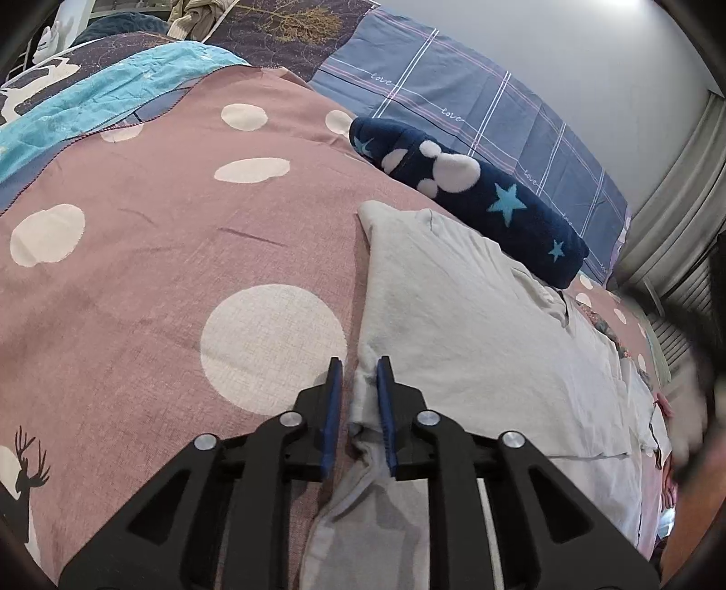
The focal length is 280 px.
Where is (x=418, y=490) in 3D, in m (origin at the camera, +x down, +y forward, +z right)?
(0.073, 0.084, 0.022)

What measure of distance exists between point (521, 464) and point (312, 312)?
0.114 m

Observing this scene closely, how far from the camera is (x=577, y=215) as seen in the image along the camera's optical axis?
0.855 metres

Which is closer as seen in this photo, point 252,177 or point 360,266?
point 360,266

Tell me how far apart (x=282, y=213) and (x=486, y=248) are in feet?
0.702

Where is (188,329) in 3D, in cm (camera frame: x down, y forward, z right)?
(1.5, 10.6, -7.5)

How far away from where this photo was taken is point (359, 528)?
0.242 ft

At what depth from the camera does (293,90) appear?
396 mm

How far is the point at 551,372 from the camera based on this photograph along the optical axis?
186 millimetres

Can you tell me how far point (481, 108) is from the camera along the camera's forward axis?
2.360 feet

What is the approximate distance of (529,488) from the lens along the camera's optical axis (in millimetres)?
45

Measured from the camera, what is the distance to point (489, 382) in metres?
0.155

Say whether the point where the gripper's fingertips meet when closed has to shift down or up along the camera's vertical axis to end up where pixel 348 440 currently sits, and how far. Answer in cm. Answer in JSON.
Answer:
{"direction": "down", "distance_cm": 2.3}

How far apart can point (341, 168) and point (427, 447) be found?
28.4cm

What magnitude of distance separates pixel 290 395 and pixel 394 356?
55 mm

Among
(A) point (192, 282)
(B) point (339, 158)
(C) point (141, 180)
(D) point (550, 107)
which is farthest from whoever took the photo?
(D) point (550, 107)

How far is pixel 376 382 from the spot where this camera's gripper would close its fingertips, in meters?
0.022

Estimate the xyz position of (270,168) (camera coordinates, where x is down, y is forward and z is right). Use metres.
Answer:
(-0.115, 0.229, -0.083)

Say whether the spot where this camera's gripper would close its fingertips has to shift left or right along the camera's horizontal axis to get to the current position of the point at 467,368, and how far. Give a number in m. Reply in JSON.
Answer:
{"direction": "right", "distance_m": 0.064}

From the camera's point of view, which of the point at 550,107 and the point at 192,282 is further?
the point at 550,107

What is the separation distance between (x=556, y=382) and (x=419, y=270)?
0.149 meters

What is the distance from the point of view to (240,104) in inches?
12.60

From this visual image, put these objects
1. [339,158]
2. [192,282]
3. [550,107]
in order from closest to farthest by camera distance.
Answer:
1. [192,282]
2. [339,158]
3. [550,107]

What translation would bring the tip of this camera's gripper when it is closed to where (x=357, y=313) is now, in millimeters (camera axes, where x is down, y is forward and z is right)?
(-25, 22, -2)

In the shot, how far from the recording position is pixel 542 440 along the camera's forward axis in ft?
0.463

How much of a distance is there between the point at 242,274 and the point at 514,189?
1.123 feet

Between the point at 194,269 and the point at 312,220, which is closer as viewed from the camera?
the point at 194,269
